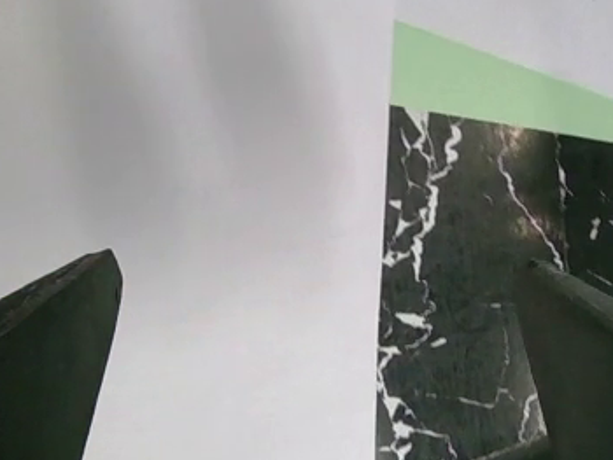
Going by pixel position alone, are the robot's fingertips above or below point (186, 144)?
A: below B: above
A
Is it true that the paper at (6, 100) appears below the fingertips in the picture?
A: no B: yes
A
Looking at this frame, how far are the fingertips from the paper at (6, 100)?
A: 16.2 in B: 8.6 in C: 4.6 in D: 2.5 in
C
